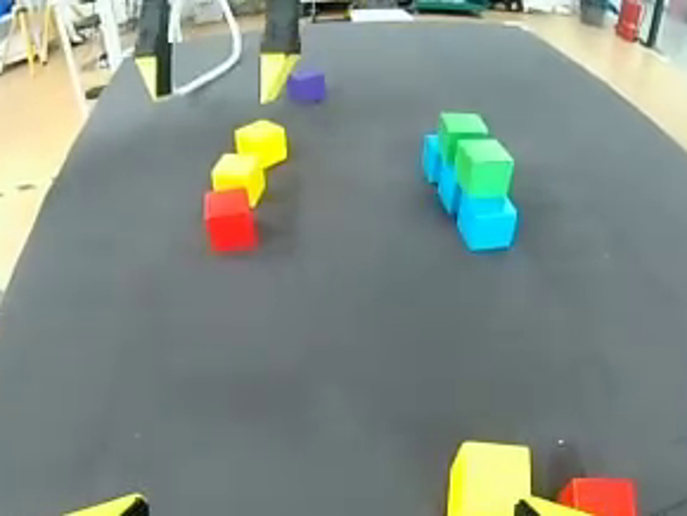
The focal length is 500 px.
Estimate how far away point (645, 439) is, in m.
0.23
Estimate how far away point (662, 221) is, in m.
0.36
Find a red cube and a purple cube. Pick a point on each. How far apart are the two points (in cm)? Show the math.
Red cube: pixel (226, 209), depth ≈ 31.3 cm
Purple cube: pixel (304, 86), depth ≈ 47.5 cm
Offset across the image ≈ 17.7 cm
Depth offset = 47.5 - 31.3 = 16.2 cm
Distance = √(offset across the image² + depth offset²) = √(17.7² + 16.2²) = 24.0 cm
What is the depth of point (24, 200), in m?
1.73
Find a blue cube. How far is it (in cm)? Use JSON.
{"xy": [489, 221], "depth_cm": 31.3}
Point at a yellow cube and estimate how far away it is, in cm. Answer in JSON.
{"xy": [489, 474], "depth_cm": 19.3}
